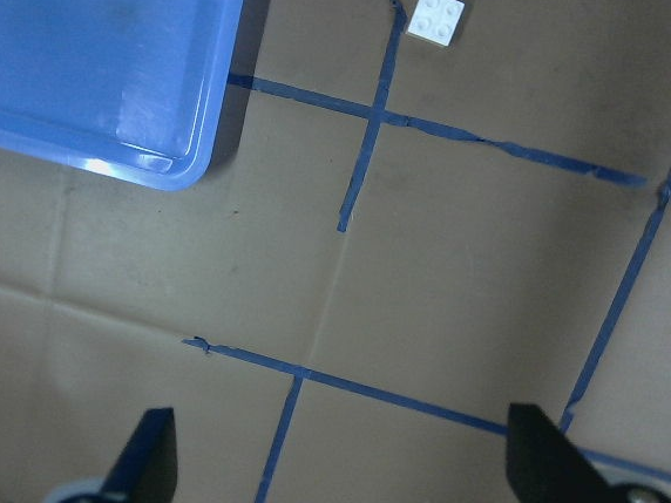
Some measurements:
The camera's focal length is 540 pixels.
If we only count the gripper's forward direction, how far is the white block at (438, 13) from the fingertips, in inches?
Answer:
10.1
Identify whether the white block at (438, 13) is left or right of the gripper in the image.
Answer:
right
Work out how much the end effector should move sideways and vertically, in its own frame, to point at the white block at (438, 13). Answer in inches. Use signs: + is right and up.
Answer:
[3.5, 7.4]
